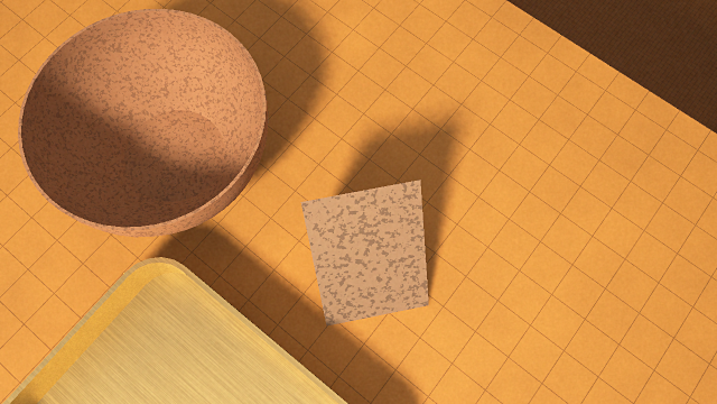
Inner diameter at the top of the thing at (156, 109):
0.143 m
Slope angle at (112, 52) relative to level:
72 deg
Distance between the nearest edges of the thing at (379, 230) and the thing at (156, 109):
0.040 m
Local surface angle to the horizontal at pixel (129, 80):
50 deg
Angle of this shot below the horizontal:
71 deg
